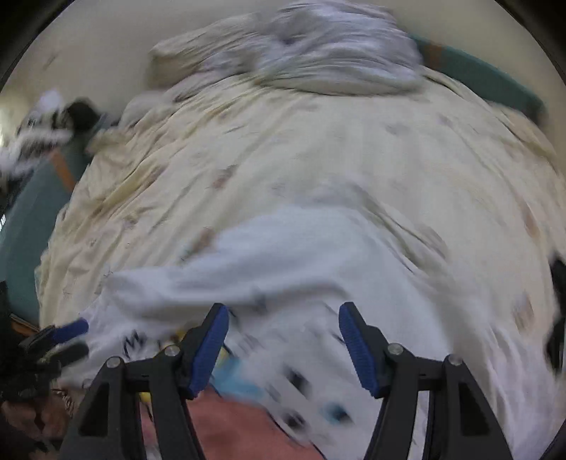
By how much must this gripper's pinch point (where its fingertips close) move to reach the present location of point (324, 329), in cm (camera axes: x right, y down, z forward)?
(3.6, 3.9, 5.6)

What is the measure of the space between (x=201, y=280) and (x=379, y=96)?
0.656 metres

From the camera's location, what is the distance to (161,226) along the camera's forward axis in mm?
303

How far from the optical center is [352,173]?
11.68 inches

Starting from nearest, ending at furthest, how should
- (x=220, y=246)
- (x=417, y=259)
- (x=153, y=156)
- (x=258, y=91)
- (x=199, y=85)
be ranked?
(x=417, y=259) < (x=220, y=246) < (x=153, y=156) < (x=258, y=91) < (x=199, y=85)

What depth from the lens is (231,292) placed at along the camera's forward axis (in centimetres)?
22.1

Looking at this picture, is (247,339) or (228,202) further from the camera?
(228,202)

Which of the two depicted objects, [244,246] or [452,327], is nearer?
[452,327]

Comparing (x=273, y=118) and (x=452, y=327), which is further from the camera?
(x=273, y=118)

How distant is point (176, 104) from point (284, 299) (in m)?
0.933

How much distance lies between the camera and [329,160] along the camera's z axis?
320 millimetres

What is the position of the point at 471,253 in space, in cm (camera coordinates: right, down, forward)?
(23.2, 0.9, 19.6)

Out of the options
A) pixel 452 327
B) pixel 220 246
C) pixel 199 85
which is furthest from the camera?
pixel 199 85

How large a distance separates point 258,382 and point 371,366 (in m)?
0.140

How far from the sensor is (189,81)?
0.770 meters

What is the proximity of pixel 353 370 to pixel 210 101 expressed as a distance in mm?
810

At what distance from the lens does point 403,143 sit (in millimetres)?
328

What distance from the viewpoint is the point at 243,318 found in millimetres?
205

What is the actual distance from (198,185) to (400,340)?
1.186 ft

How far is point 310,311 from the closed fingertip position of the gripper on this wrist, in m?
0.076

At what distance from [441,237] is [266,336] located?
0.754 feet

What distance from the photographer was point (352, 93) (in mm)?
493

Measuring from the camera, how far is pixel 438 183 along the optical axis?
0.264m

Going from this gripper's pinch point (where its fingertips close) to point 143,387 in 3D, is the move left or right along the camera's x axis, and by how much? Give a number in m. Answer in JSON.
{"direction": "left", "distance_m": 0.055}

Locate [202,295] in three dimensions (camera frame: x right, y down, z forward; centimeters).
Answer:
(-8.8, 5.5, 22.2)

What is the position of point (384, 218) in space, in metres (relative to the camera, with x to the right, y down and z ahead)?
(0.121, -0.033, 0.241)

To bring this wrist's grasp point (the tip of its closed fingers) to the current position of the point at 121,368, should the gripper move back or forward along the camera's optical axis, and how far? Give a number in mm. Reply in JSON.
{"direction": "back", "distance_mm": 73}
